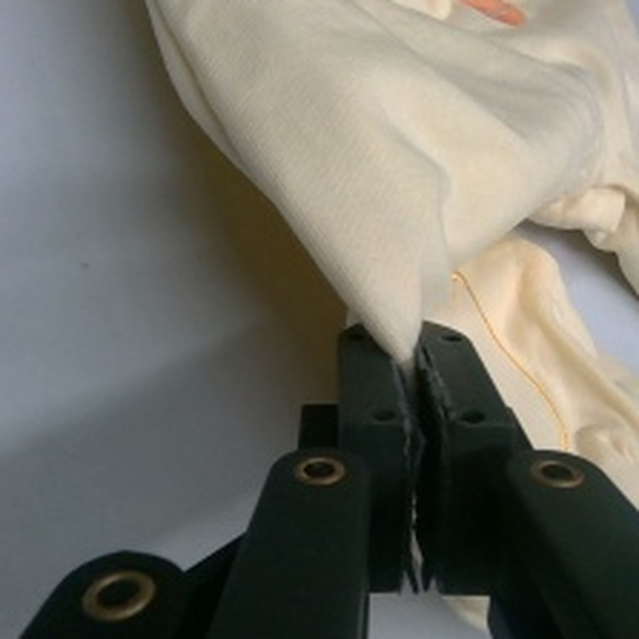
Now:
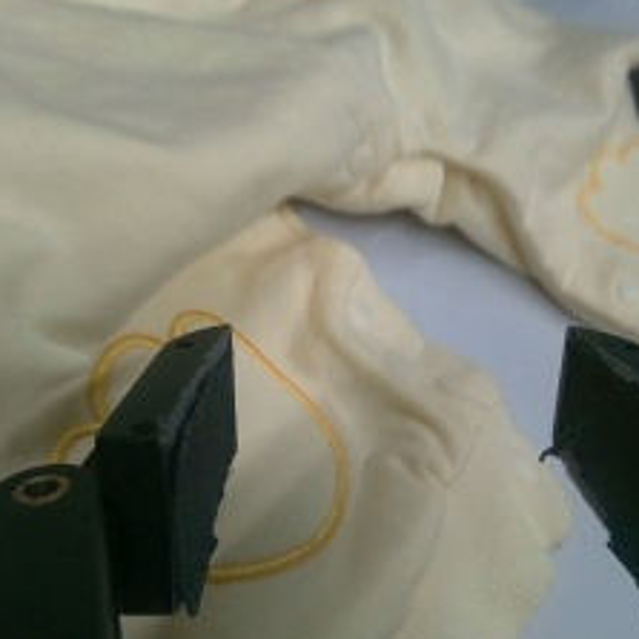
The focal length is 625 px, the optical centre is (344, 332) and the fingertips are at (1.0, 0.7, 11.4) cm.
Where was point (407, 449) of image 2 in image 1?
[612, 430]
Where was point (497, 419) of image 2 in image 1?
out of view
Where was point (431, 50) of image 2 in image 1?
[623, 98]
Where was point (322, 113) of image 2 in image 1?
[583, 133]
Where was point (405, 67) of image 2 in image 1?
[609, 109]
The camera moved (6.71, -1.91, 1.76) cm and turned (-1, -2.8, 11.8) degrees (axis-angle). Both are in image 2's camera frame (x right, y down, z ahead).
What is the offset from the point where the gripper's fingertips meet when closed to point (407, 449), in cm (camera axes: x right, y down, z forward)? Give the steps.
Same point in image 1: (612, 430)
Lens distortion: small
With the camera's turn undone = (612, 430) rotated by (1, 2.8, -11.8) degrees = (662, 360)
Shift in x = 662 − 407 = 255 px
Pixels from centre = 662 − 344 = 318 px
Depth = (focal length × move right − pixels from centre × move ahead) / shift = (625 × 6.71 − 318 × 1.76) / 255 = (4193.75 − 559.68) / 255 = 3634.07 / 255 = 14.3 cm
Right of the camera = (x − centre x) × depth / focal length = (407 − 344) × 14.3 / 625 = 1.4 cm
Down from the camera = (y − centre y) × depth / focal length = (449 − 332) × 14.3 / 625 = 2.7 cm
From the fingertips = (right, down, depth) − fingertips = (1.4, 2.7, 14.3) − (1.0, 0.7, 11.4) = (0.4, 2.0, 2.9) cm
Between the fingers? no
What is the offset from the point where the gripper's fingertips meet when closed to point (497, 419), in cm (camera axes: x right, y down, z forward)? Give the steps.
Same point in image 1: out of view, so can't triangulate
Depth by eye ≈ 16.6 cm
Right of the camera = (x − centre x) × depth / focal length = (497 − 344) × 16.6 / 625 = 4.1 cm
Down from the camera = (y − centre y) × depth / focal length = (419 − 332) × 16.6 / 625 = 2.3 cm
From the fingertips = (right, down, depth) − fingertips = (4.1, 2.3, 16.6) − (1.0, 0.7, 11.4) = (3.1, 1.6, 5.2) cm
Between the fingers? no
